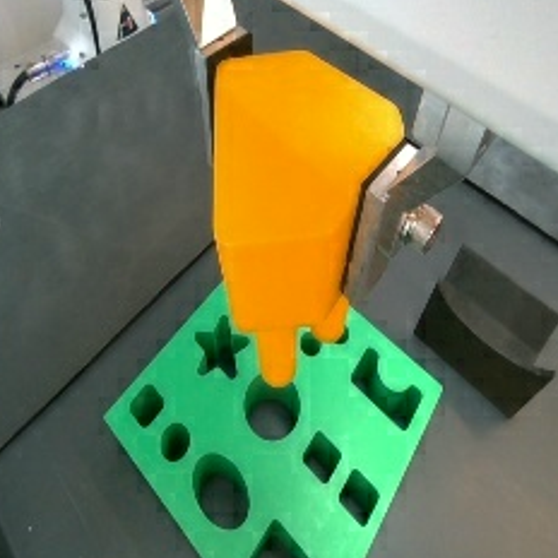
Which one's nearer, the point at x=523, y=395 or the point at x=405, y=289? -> the point at x=523, y=395
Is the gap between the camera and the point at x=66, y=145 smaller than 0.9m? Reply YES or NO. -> YES
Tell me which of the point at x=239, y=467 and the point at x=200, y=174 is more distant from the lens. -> the point at x=200, y=174
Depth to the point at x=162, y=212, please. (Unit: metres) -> approximately 0.450m
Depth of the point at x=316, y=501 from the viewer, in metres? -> approximately 0.314m
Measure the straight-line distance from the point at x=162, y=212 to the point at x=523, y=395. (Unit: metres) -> approximately 0.419m
